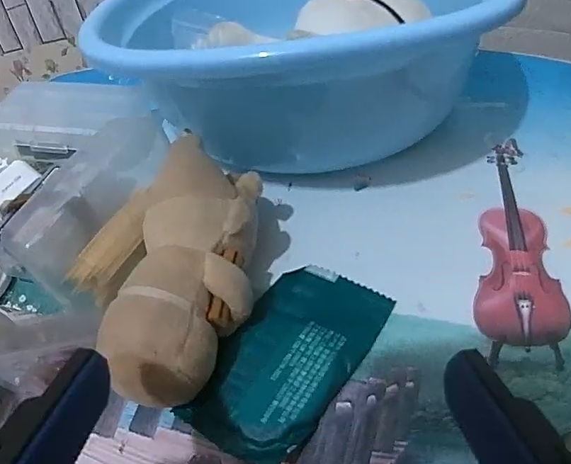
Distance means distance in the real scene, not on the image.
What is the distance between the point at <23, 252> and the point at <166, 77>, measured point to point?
3.5 in.
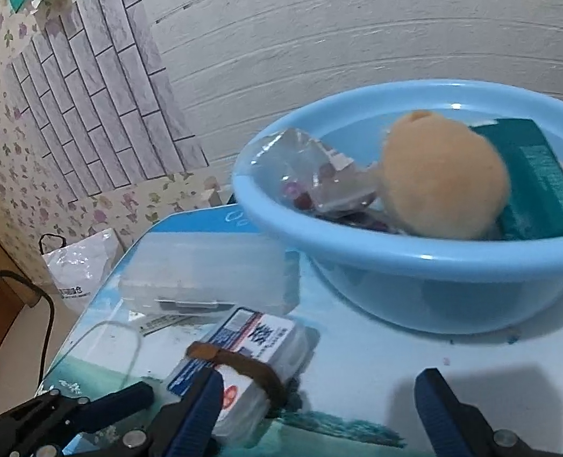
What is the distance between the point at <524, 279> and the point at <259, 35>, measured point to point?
26.5 in.
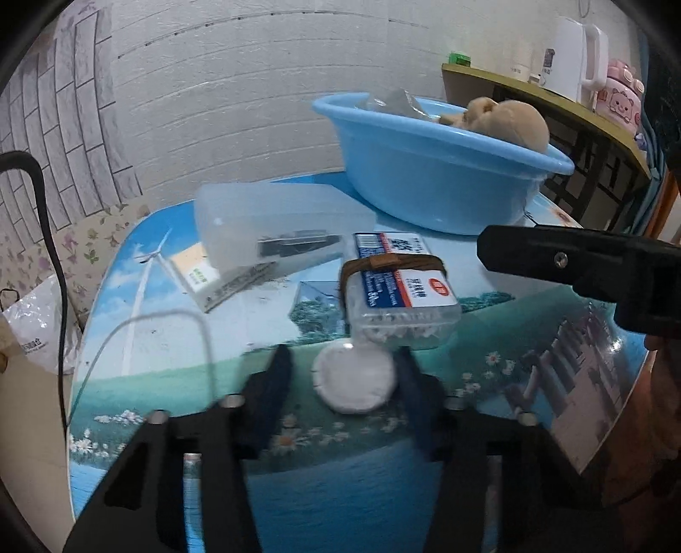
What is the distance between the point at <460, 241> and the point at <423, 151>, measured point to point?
3.7 in.
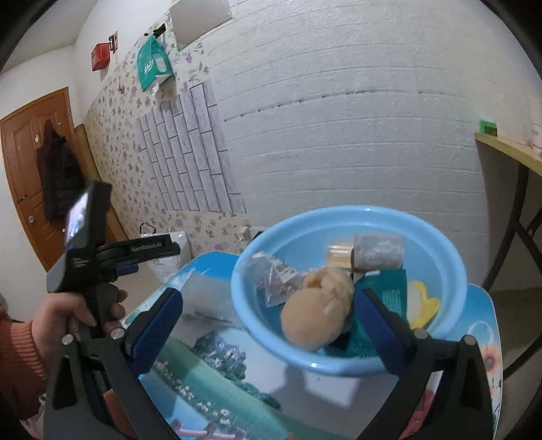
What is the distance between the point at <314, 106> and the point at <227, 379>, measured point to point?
26.8 in.
